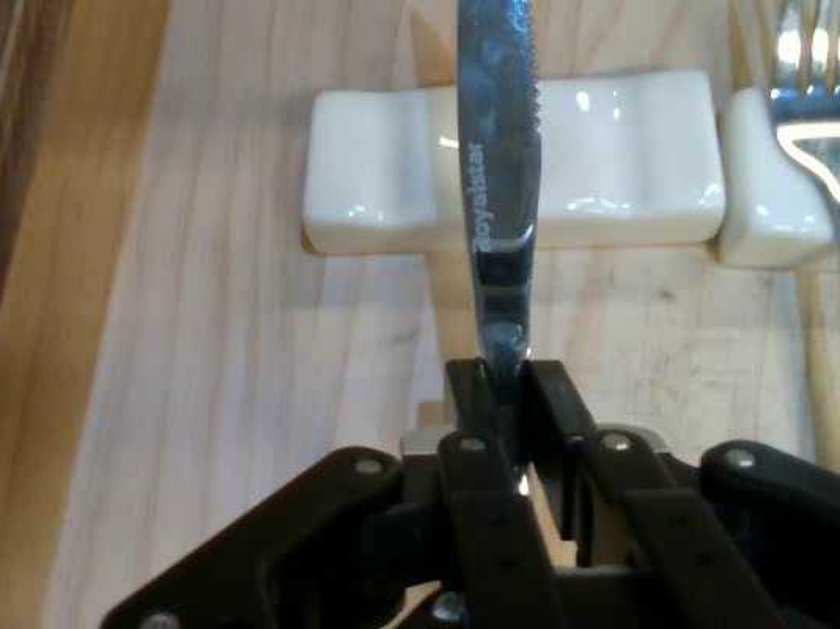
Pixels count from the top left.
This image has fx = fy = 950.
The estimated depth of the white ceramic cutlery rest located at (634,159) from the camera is 0.24 meters.
